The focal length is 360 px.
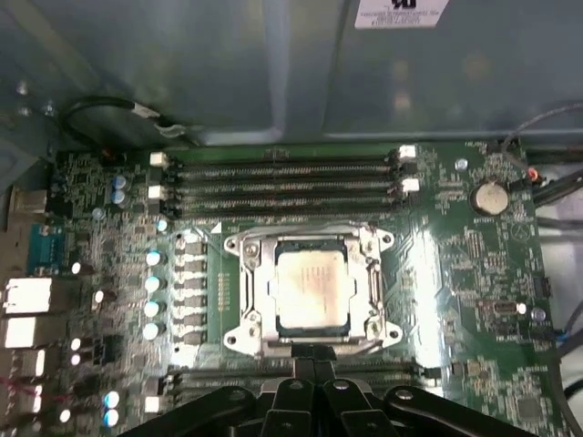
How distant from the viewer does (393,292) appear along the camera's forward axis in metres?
0.217

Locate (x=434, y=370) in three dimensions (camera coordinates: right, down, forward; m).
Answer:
(0.081, 0.082, 0.201)

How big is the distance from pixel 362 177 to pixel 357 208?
19 millimetres

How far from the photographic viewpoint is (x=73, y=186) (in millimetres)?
227

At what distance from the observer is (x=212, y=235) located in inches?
8.74

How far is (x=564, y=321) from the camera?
0.228 metres

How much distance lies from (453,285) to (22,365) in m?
0.248

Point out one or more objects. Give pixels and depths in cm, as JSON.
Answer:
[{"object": "cpu", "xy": [313, 289], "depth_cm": 20.9}, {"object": "green motherboard", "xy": [455, 300], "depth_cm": 21.6}, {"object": "coin battery", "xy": [489, 197], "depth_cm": 22.2}]

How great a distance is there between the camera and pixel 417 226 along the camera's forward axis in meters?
0.224

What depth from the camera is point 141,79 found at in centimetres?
16.7

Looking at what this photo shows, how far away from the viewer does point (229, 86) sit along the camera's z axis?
0.571 ft

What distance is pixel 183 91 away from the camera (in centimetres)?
17.8

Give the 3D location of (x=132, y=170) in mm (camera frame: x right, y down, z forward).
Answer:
(-101, -34, 230)

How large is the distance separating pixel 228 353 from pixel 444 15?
0.635 ft

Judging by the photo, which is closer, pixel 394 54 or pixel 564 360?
pixel 394 54

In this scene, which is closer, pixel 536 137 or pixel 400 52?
pixel 400 52

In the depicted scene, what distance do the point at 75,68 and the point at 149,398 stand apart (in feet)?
0.537

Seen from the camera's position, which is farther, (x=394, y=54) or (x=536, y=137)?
(x=536, y=137)
